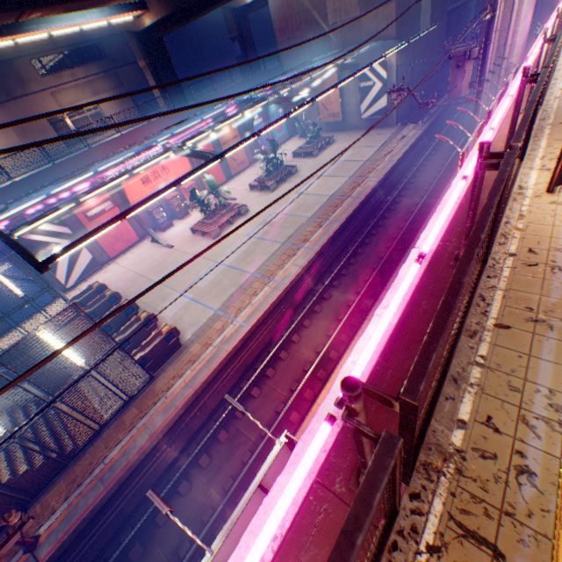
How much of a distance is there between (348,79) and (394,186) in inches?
340

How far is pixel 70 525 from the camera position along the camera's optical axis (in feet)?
28.9

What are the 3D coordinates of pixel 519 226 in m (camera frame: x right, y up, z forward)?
(4.08, 0.92, 4.80)

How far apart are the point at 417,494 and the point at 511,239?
4.22 m

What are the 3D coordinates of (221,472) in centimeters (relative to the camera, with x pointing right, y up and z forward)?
(-210, -679, 994)

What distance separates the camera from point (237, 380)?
12664 millimetres

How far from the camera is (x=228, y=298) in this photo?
49.2ft

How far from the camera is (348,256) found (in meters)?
16.5

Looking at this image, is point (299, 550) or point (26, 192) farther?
point (26, 192)

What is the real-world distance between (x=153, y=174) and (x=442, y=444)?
24965mm

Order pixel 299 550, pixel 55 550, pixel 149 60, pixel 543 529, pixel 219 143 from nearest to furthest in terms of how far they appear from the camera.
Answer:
pixel 299 550 → pixel 543 529 → pixel 55 550 → pixel 219 143 → pixel 149 60

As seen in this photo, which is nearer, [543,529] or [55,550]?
[543,529]

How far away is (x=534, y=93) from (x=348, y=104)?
31007mm

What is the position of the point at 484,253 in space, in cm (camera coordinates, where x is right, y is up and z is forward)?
(212, 29, 293)

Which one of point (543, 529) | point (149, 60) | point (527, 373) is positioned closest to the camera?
point (543, 529)

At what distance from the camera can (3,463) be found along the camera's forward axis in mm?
8703

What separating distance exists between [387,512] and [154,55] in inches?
1531

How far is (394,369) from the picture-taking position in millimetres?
2494

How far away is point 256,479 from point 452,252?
141 inches

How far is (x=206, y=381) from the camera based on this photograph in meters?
11.7

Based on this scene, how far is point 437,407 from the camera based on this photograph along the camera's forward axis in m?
3.07

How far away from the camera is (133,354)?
1172 cm
